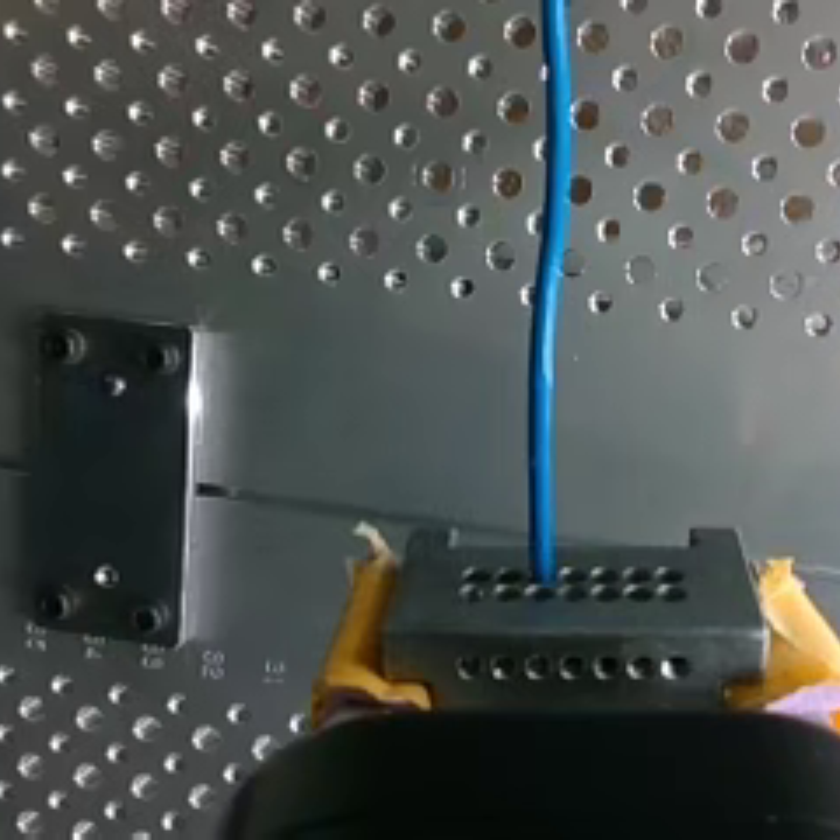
Query: What is the true length of the bolted dark plate, not its size in pixels? Use cm.
Result: Roughly 9.8 cm.
